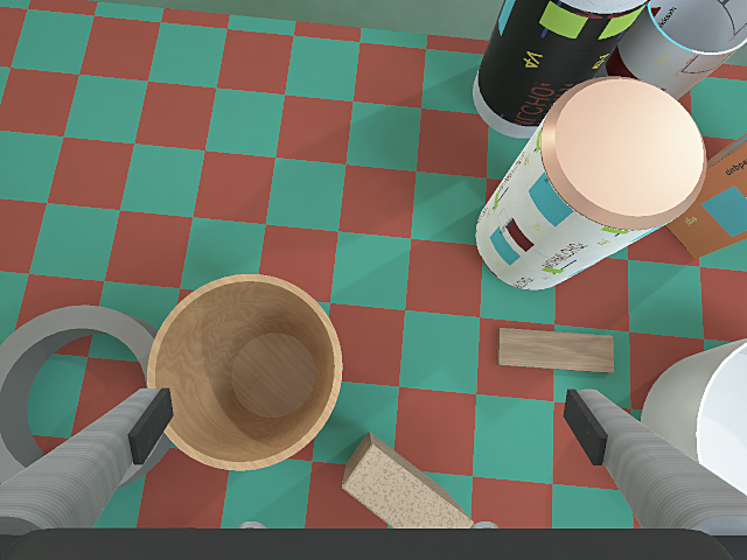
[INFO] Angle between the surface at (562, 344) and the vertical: 90°
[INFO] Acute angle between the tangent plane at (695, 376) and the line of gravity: 5°
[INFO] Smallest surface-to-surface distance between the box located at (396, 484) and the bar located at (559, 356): 3 inches
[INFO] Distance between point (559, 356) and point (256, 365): 7 inches
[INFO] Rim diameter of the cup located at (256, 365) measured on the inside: 3 inches
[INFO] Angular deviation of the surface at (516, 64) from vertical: 0°
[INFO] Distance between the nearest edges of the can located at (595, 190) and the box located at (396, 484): 5 inches
